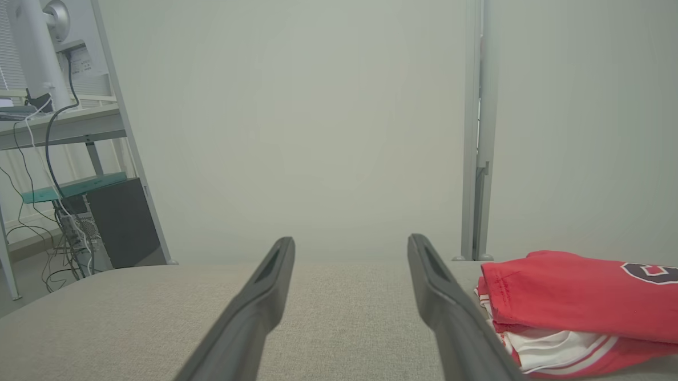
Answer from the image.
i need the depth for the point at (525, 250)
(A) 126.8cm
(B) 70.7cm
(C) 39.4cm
B
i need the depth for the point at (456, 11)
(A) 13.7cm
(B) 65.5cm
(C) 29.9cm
B
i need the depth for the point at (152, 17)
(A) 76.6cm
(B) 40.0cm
A
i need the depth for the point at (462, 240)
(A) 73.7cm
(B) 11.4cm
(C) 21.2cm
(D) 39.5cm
A
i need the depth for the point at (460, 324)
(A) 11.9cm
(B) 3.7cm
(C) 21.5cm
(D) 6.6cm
D
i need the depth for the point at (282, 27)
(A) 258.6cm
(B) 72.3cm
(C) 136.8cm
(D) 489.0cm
B
